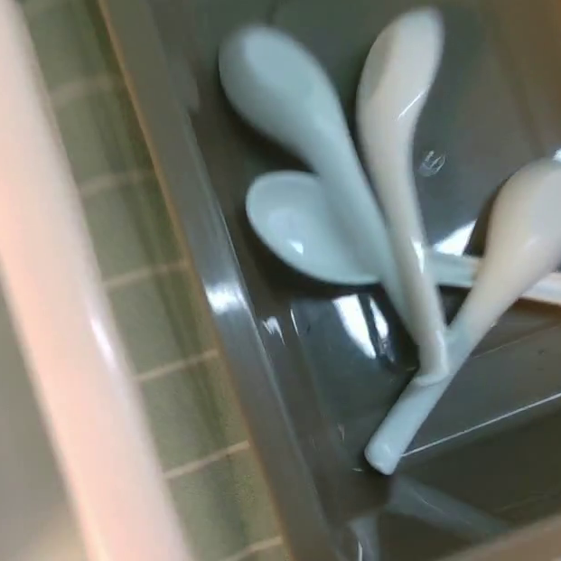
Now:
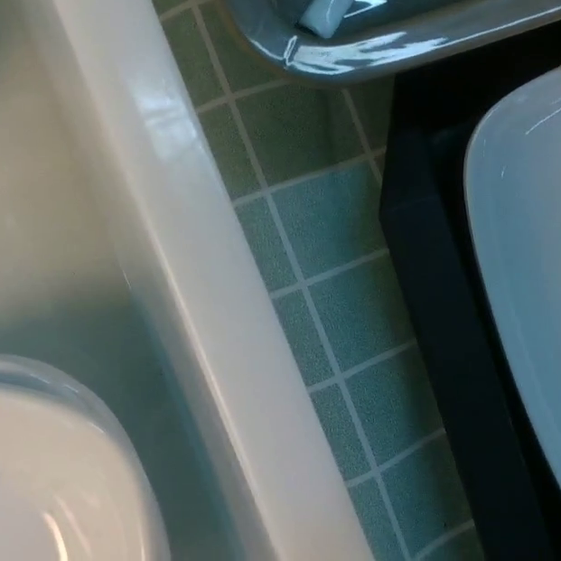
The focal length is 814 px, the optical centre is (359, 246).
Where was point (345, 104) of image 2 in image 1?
hidden
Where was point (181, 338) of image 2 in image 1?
out of view
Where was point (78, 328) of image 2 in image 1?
out of view
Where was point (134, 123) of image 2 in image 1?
out of view
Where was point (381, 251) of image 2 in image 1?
out of view
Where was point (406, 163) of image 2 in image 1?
out of view
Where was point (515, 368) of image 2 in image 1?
out of view
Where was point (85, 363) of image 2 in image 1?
out of view
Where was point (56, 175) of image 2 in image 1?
out of view
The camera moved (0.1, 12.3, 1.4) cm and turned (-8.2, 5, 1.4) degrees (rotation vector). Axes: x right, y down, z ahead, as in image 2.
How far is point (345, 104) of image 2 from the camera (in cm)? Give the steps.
In image 1: hidden, so can't triangulate
Estimated depth ≈ 32.7 cm
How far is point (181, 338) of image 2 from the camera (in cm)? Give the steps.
In image 1: out of view, so can't triangulate
Estimated depth ≈ 17.4 cm
